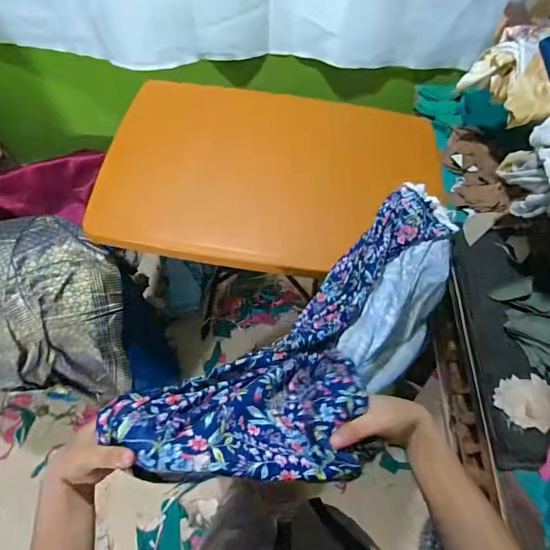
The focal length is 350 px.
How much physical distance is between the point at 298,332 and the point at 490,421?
1.455 ft

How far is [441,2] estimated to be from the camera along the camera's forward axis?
92.7cm

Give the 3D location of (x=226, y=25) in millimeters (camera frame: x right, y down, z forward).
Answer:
(-143, -746, 1055)

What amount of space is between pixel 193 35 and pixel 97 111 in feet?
1.53

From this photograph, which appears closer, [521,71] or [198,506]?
[521,71]

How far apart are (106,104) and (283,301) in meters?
0.96

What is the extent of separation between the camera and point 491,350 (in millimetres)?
728

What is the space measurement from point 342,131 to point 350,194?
0.14 m

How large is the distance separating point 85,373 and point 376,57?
3.913ft

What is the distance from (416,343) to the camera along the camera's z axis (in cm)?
71.3

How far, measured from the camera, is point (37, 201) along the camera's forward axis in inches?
54.98

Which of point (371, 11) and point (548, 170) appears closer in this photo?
point (548, 170)

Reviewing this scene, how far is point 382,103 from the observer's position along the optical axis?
4.185ft

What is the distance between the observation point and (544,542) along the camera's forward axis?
618mm

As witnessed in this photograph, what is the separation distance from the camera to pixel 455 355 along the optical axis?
92.8cm

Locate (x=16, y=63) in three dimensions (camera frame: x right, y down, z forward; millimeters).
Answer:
(-1001, -819, 1370)

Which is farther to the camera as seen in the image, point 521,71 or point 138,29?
point 138,29

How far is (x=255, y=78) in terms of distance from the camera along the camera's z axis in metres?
1.20

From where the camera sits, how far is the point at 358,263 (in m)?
0.67

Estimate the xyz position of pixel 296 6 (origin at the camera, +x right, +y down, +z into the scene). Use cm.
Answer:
(6.1, -76.6, 100.9)

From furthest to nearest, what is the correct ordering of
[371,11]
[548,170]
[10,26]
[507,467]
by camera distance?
[10,26] → [371,11] → [507,467] → [548,170]

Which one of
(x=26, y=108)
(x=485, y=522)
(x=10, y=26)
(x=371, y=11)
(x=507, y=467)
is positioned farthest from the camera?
(x=26, y=108)

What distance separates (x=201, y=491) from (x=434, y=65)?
149.9 centimetres
